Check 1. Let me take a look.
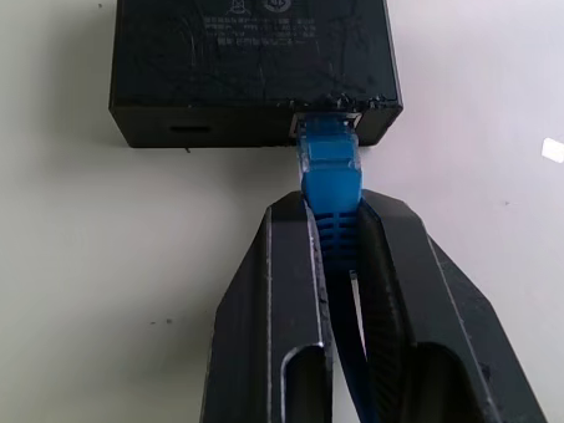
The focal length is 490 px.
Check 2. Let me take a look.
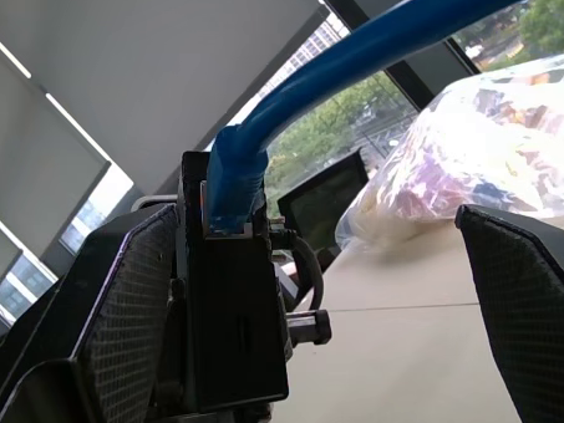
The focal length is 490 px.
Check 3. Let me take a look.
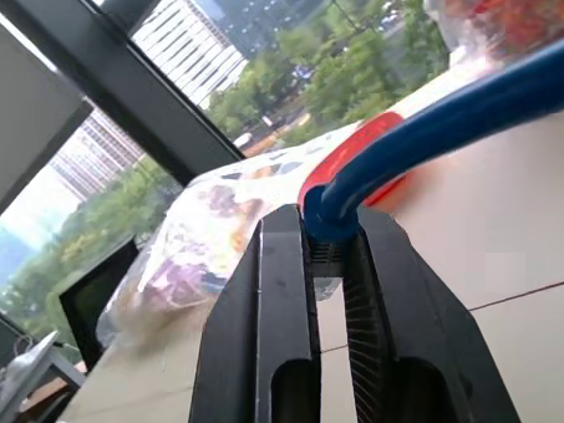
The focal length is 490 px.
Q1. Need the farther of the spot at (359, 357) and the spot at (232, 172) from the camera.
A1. spot at (232, 172)

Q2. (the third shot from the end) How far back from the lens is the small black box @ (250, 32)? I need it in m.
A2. 0.095

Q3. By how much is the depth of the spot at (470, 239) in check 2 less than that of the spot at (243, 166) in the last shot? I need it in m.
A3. 0.538

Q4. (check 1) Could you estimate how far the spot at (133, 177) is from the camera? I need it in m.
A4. 0.105

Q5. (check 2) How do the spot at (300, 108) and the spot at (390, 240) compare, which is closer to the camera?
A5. spot at (300, 108)

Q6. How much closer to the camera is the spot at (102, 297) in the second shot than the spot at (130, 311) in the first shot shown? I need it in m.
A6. 0.032

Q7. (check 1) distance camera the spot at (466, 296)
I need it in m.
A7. 0.068

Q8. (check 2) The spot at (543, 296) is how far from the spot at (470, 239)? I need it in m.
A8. 0.029

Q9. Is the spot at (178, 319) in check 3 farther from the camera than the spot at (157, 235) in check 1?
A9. Yep

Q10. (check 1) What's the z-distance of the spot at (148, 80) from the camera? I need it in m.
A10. 0.089

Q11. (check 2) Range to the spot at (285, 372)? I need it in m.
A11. 0.124

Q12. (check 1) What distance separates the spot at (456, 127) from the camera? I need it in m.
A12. 0.118

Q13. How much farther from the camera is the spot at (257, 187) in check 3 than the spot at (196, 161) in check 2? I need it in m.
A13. 0.436

